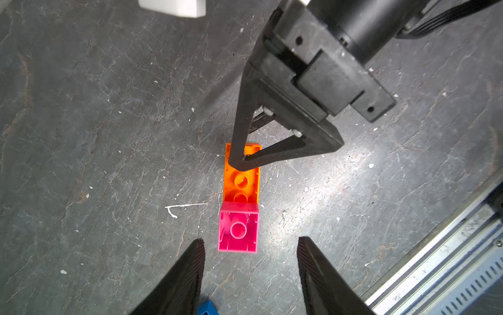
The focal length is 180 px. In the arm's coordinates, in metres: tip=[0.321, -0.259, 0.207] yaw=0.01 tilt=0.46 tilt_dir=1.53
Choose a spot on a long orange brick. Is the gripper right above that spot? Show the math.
Long orange brick: pixel (241, 180)
Where the gripper would land: (249, 218)
Offset right in the picture ≈ -0.007 m
Offset up in the picture ≈ 0.025 m
Picture right, in the arm's axes = (cos(yaw), sin(yaw)) = (cos(0.01), sin(0.01)) = (1.000, 0.010)
Picture up, in the arm's axes = (-sin(yaw), cos(yaw)) = (-0.010, 1.000)
Move = offset right × picture right + offset up × picture up = -0.007 × (1.000, 0.010) + 0.025 × (-0.010, 1.000) = (-0.007, 0.025) m
Goal = tip + move = (0.321, -0.259) + (-0.007, 0.025) = (0.314, -0.234) m
Length of the move = √((-0.007)² + 0.025²) = 0.026 m
Lined up (within 0.02 m)? 0.026 ≥ 0.02, so no
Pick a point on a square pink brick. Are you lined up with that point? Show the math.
Square pink brick: pixel (238, 229)
Where the gripper would land: (249, 218)
Offset right in the picture ≈ -0.009 m
Offset up in the picture ≈ -0.008 m
Picture right, in the arm's axes = (cos(yaw), sin(yaw)) = (cos(0.01), sin(0.01)) = (1.000, 0.010)
Picture up, in the arm's axes = (-sin(yaw), cos(yaw)) = (-0.010, 1.000)
Move = offset right × picture right + offset up × picture up = -0.009 × (1.000, 0.010) + (-0.008) × (-0.010, 1.000) = (-0.009, -0.008) m
Goal = tip + move = (0.321, -0.259) + (-0.009, -0.008) = (0.312, -0.267) m
Length of the move = √((-0.009)² + (-0.008)²) = 0.012 m
Lined up (within 0.02 m)? 0.012 < 0.02, so yes
